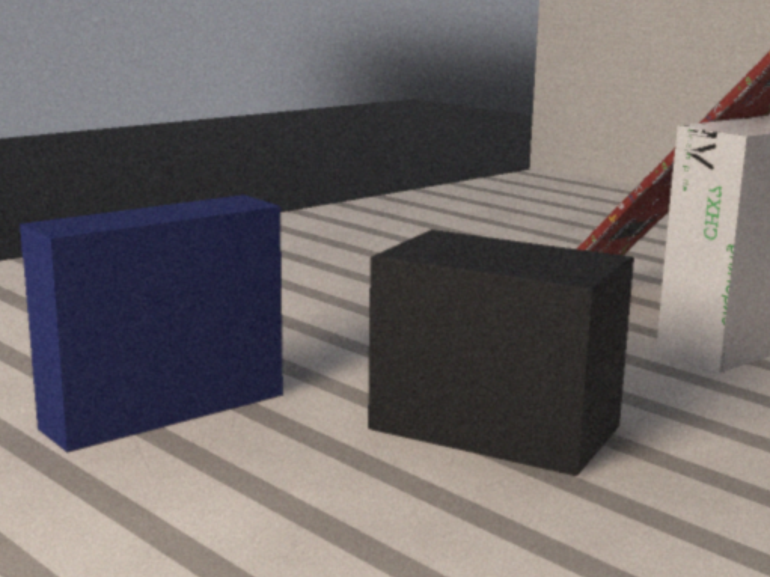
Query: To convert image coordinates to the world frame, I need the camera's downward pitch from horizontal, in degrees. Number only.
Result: 16
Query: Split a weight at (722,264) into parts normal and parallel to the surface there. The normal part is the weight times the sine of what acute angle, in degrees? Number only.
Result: 0
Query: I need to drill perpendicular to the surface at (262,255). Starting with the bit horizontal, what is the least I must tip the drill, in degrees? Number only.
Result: 0
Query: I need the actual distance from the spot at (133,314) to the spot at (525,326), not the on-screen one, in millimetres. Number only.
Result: 154
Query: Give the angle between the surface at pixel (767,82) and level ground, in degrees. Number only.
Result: 47
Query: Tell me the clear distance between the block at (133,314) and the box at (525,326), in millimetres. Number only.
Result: 51
